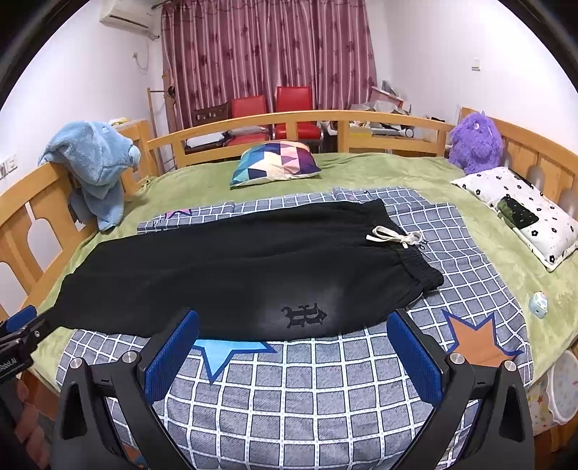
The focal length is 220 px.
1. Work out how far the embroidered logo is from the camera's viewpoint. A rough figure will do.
35 cm
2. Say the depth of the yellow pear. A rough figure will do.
I don't see the yellow pear anywhere in the frame.
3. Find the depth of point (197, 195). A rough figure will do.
84 cm
